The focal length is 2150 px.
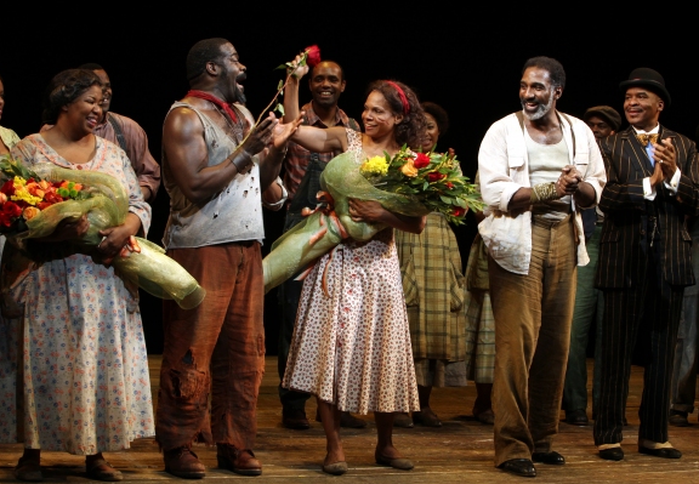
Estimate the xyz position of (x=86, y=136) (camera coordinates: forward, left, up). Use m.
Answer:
(8.90, 1.09, 0.44)

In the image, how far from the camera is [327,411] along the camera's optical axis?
960cm

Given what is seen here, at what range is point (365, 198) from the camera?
9602 millimetres

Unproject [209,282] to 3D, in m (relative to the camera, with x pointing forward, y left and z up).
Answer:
(8.90, 0.58, -0.17)

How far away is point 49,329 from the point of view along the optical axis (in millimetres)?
8480

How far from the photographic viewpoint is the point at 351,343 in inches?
378

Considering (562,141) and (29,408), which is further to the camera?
(562,141)

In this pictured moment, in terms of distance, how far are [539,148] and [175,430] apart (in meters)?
2.32

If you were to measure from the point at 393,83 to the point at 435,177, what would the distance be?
0.83 m

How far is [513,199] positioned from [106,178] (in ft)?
6.64

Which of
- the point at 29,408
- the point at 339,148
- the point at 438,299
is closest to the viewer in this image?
the point at 29,408

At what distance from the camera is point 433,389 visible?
15.2 meters

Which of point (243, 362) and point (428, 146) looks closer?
point (243, 362)

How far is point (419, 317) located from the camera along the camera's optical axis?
12248 millimetres

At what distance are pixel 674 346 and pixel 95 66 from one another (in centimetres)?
330

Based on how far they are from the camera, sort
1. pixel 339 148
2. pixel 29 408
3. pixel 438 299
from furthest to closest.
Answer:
pixel 438 299 → pixel 339 148 → pixel 29 408

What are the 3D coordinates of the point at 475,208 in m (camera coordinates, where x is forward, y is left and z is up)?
(9.65, -0.56, 0.15)

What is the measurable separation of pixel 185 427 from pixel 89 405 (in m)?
0.54

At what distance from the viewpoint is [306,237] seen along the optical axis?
986cm

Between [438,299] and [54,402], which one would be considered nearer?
[54,402]

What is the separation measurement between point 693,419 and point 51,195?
253 inches

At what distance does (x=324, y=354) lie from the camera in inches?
378

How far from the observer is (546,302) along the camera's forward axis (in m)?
10.0
